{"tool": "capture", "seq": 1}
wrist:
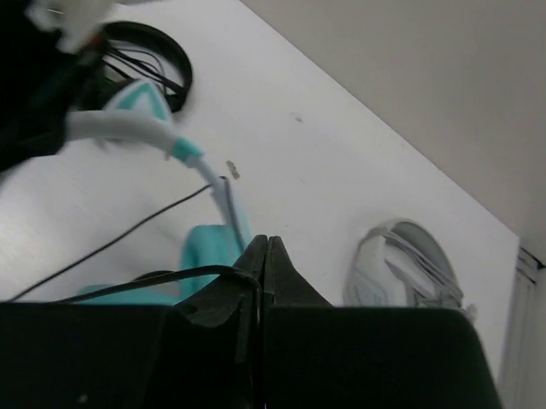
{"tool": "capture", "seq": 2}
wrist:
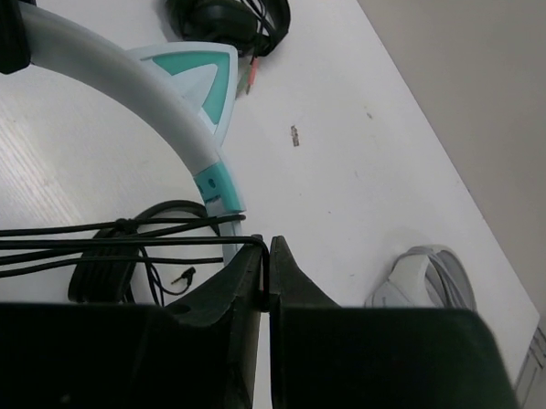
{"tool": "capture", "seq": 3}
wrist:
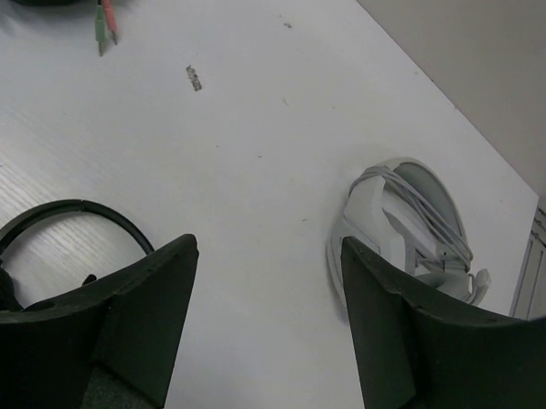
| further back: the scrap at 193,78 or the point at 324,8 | the point at 324,8 |
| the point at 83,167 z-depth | 0.34 m |
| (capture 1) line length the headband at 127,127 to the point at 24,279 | 0.23 m |
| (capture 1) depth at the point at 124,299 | 0.40 m |
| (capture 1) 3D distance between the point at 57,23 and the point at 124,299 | 0.32 m |
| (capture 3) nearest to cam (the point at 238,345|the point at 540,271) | the point at 238,345 |
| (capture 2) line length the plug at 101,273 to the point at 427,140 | 0.58 m |
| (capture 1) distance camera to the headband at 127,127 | 0.28 m |
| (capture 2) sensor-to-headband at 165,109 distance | 0.14 m |
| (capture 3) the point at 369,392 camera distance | 0.10 m |
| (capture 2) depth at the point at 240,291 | 0.09 m |
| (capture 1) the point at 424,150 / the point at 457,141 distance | 0.07 m |
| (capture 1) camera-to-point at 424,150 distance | 0.71 m |
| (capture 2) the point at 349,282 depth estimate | 0.48 m |
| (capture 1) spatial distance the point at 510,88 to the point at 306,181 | 0.35 m |
